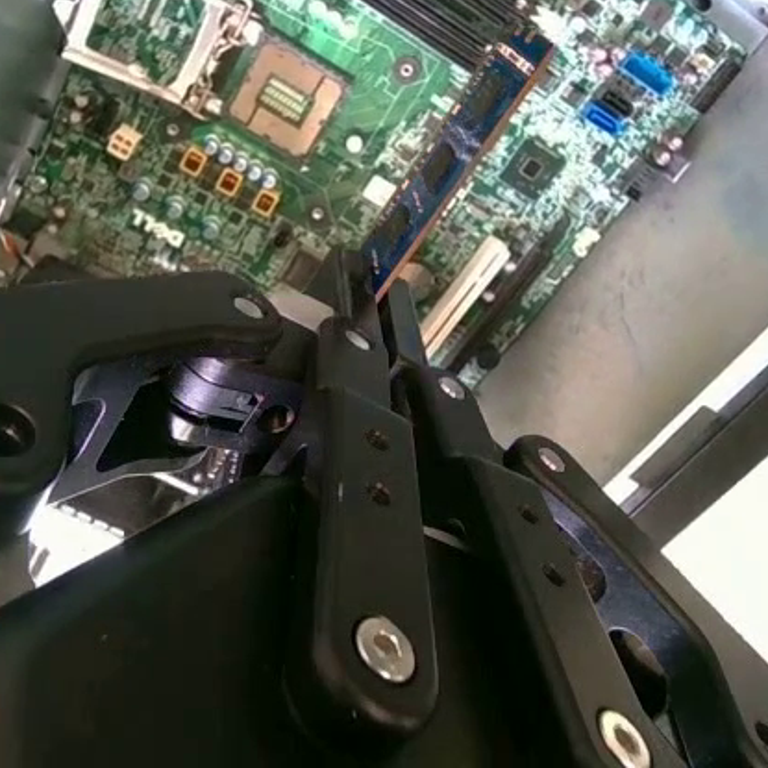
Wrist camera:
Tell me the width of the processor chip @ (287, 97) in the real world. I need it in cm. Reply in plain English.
Somewhere near 3.9cm.
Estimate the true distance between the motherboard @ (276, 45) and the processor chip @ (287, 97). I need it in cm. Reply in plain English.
approx 2.2cm
